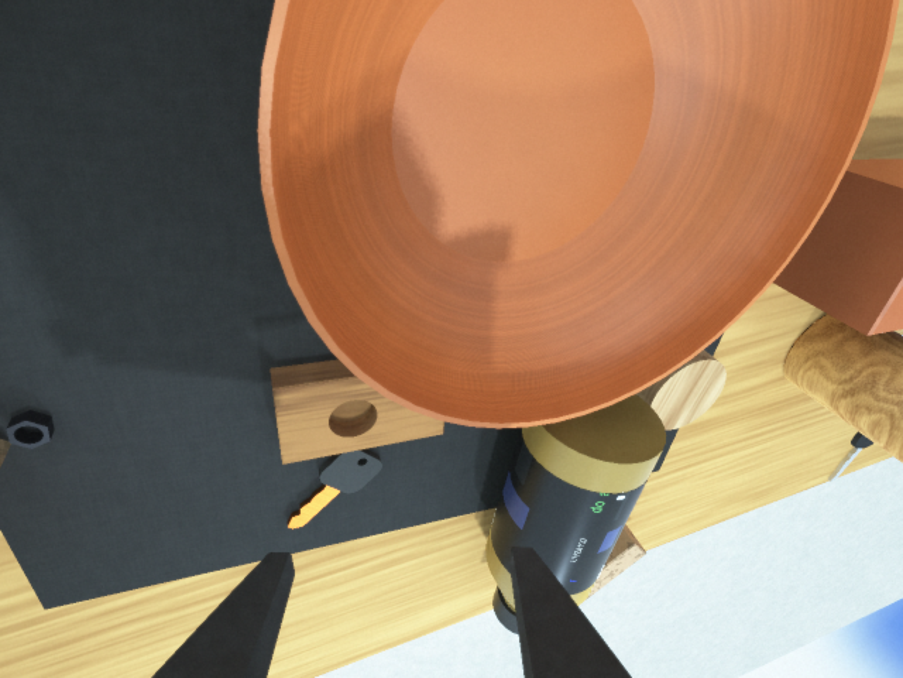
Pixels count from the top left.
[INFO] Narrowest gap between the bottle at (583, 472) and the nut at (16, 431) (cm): 15.6 cm
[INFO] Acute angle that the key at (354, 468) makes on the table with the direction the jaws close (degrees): 40°
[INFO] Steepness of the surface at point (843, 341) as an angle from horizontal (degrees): 90°
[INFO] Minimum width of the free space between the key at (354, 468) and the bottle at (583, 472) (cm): 5.4 cm
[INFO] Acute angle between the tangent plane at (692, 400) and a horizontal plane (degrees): 0°
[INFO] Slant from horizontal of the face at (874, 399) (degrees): 90°
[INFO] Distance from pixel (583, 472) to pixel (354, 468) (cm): 8.8 cm
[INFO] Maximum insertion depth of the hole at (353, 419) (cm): 0.8 cm
